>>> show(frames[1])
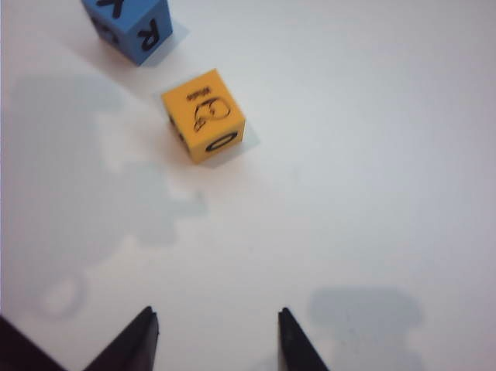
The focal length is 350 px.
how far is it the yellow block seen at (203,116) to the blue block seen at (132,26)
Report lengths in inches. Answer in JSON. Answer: {"answer_in": 3.8}
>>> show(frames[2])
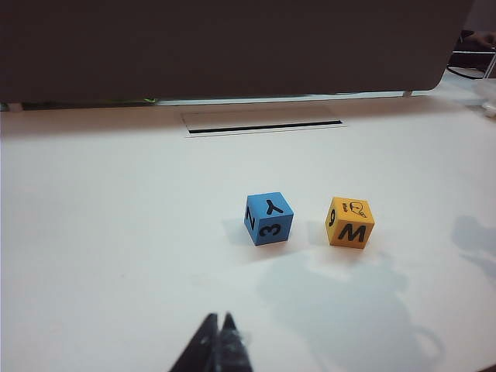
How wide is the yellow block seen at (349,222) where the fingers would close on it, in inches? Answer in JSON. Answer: {"answer_in": 2.7}
